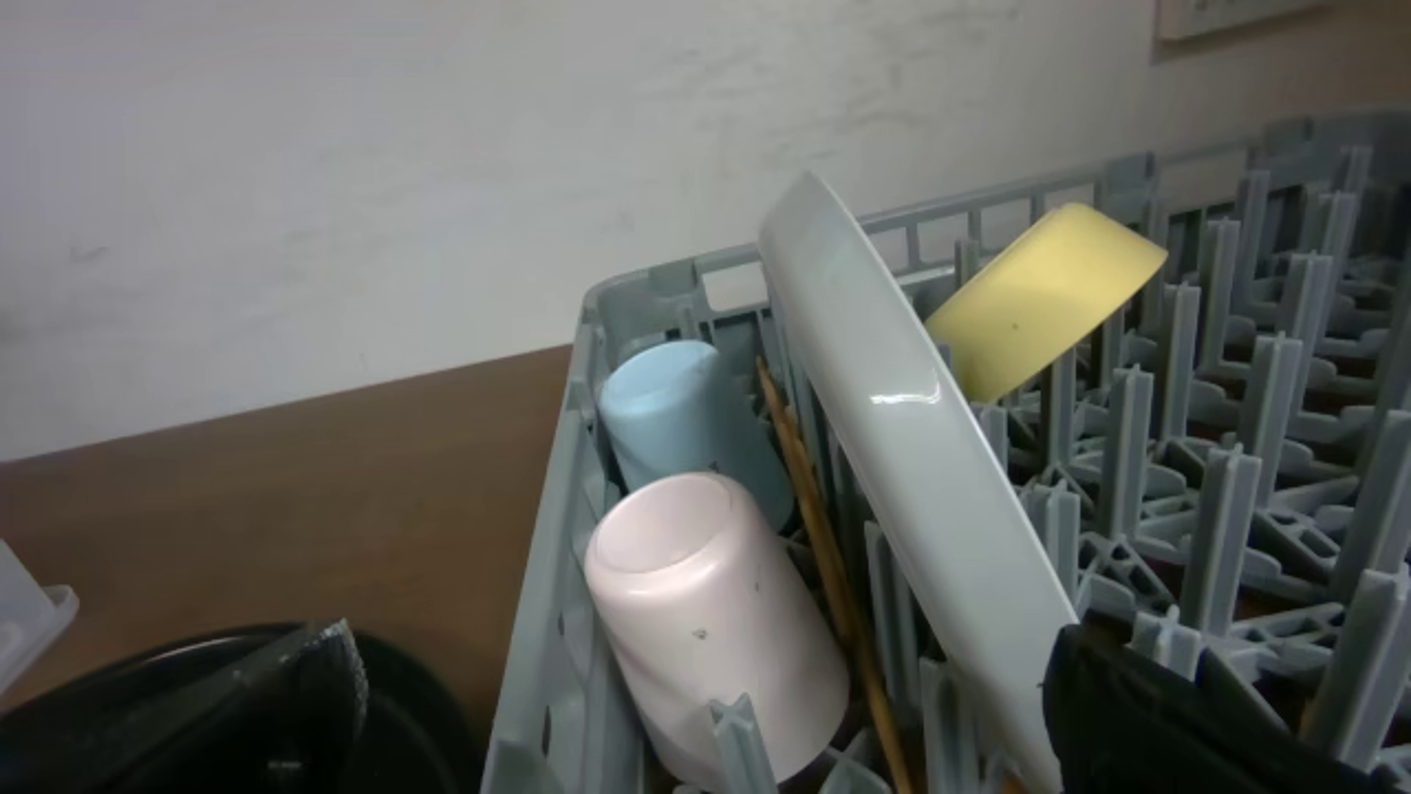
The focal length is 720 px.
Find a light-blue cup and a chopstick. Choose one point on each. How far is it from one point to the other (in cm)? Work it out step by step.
Light-blue cup: at (684, 426), depth ≈ 29.7 cm
Chopstick: at (854, 631), depth ≈ 26.9 cm
Gap across the image ≈ 10.0 cm
Depth gap = 29.7 − 26.9 = 2.8 cm
Straight-line distance = √(gap across the image² + depth gap²) = √(10.0² + 2.8²) = 10.4 cm
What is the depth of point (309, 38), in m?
0.522
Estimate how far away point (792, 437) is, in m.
0.393
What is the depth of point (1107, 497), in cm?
28.7
